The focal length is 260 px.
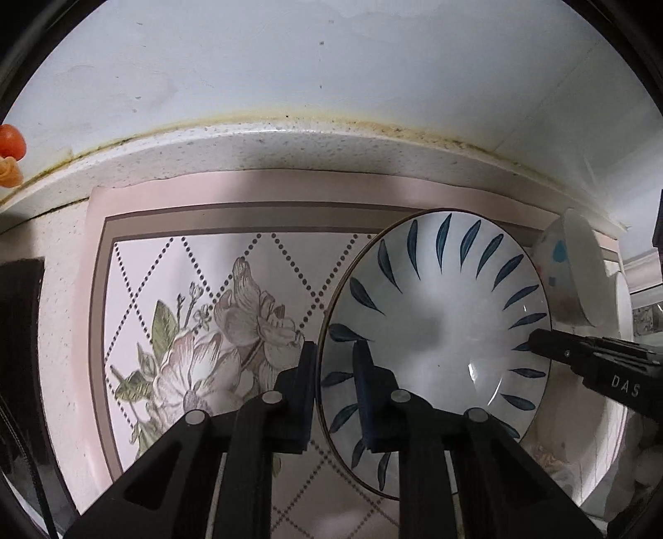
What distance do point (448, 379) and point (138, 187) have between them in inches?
10.96

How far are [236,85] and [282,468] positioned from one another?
10.26 inches

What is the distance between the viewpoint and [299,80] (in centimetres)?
13.2

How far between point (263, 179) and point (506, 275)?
0.193 metres

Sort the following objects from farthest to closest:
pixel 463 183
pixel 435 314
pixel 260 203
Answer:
pixel 463 183
pixel 260 203
pixel 435 314

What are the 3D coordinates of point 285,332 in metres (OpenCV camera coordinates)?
(-0.030, 0.032, 0.157)

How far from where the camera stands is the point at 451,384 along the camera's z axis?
0.140 meters

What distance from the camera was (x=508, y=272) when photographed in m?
0.150

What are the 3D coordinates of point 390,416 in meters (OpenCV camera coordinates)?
(0.018, 0.043, 0.071)

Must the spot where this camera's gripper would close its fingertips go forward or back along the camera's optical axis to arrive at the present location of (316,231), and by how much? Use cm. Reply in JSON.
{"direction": "forward", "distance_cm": 4.6}

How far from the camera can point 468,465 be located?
0.167 feet

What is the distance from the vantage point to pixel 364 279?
13.7 cm

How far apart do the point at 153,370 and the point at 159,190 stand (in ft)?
0.457

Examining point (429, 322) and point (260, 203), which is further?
point (260, 203)

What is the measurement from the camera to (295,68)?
12.2cm

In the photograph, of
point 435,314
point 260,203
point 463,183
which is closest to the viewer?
point 435,314

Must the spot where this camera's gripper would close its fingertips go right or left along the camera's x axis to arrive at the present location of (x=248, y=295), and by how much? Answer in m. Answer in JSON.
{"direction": "left", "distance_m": 0.054}

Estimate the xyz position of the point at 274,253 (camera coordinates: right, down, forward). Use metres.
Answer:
(-0.038, -0.018, 0.168)

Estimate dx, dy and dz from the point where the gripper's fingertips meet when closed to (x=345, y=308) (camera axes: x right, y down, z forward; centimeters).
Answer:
(0.7, -2.1, 0.1)

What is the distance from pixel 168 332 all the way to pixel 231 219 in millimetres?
91

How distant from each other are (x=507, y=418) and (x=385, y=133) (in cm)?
23.1

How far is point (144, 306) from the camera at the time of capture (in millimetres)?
145

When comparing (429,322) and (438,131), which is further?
(438,131)

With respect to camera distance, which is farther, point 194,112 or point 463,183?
point 463,183

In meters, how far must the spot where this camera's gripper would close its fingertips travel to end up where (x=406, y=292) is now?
0.054

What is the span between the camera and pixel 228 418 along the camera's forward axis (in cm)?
7.0

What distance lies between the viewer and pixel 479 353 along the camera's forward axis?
147 mm
